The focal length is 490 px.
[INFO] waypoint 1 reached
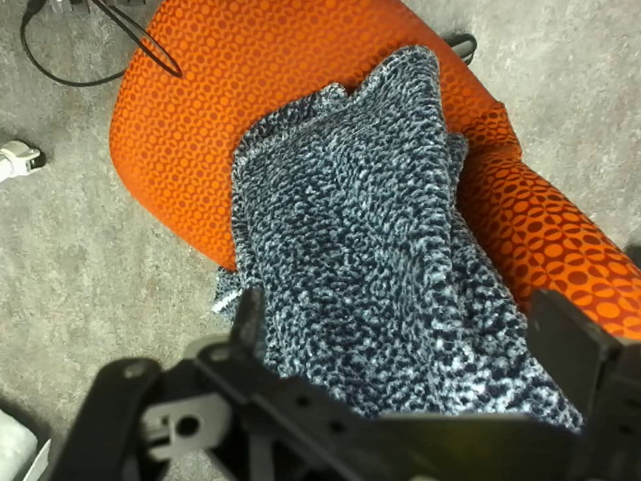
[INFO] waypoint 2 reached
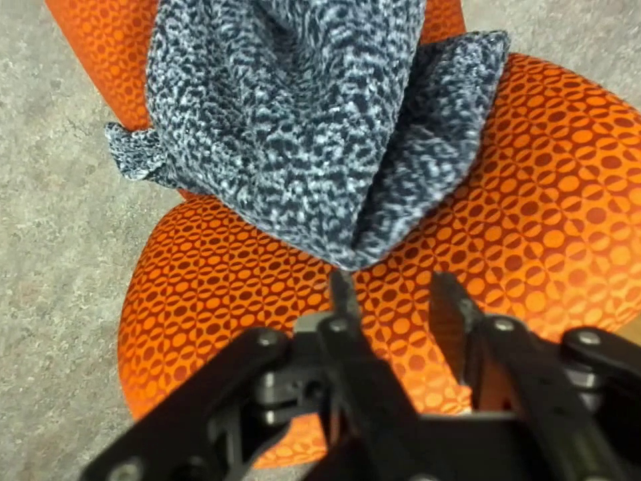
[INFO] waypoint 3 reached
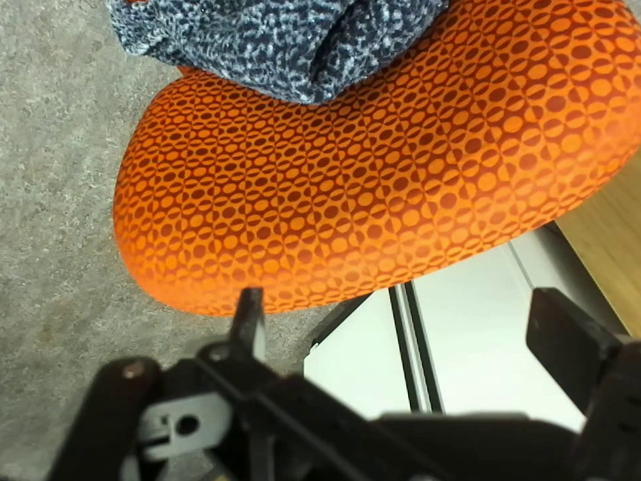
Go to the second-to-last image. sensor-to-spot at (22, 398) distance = 1.591 meters
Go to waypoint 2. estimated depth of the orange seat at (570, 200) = 0.350 meters
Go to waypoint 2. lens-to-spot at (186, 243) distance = 0.511 meters
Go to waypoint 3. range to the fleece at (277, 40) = 0.370 meters
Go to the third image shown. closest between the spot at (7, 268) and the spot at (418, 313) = the spot at (418, 313)
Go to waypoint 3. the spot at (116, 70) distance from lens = 1.273 meters
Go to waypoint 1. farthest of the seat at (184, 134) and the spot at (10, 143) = the spot at (10, 143)
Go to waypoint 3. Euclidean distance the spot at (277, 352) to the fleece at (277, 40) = 1.741 meters
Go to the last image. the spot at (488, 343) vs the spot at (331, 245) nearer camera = the spot at (331, 245)
